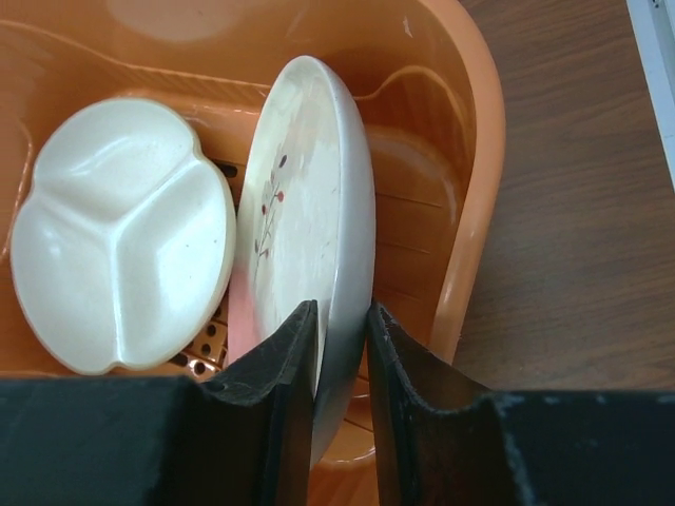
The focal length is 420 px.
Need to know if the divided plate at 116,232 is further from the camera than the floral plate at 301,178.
yes
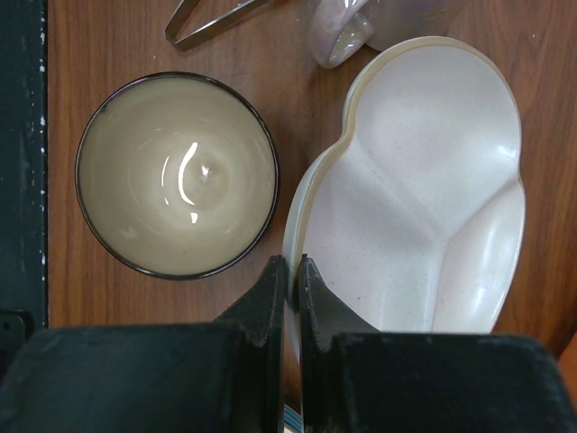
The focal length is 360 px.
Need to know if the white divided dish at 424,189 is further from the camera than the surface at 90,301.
no
